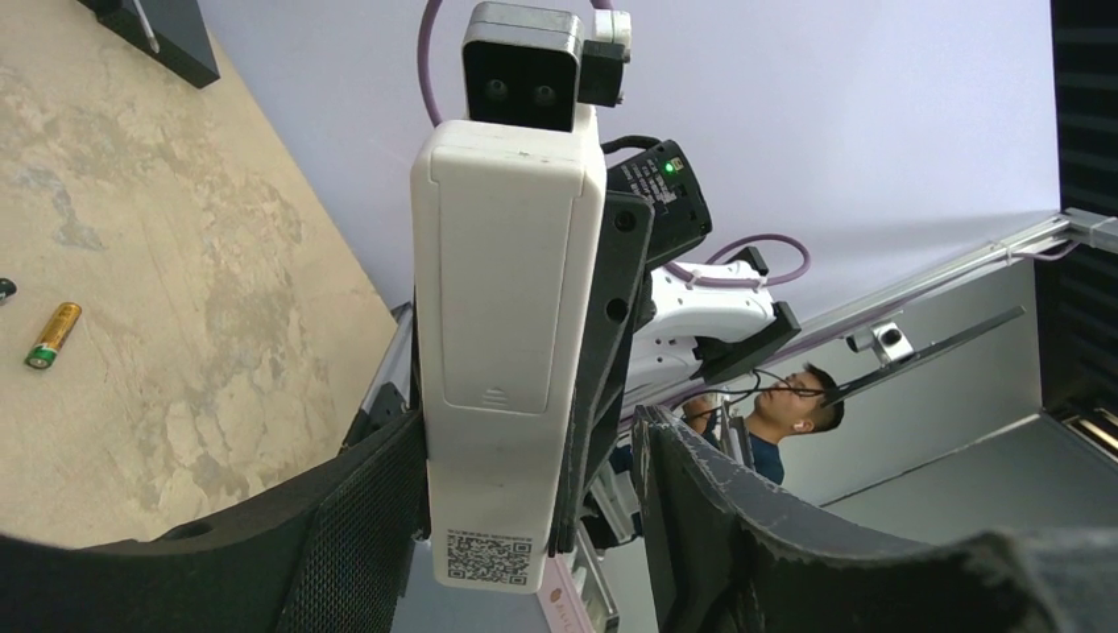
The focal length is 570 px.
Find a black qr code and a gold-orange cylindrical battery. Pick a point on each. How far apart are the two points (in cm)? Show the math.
Black qr code: pixel (487, 559), depth ≈ 16.3 cm
Gold-orange cylindrical battery: pixel (59, 326), depth ≈ 30.6 cm
Gap across the image ≈ 26.2 cm
Depth gap = 30.6 - 16.3 = 14.3 cm
Distance = sqrt(gap across the image^2 + depth gap^2) = sqrt(26.2^2 + 14.3^2) = 29.8 cm
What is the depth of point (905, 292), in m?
0.841
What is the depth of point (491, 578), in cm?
16.9
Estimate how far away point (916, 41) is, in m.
0.709
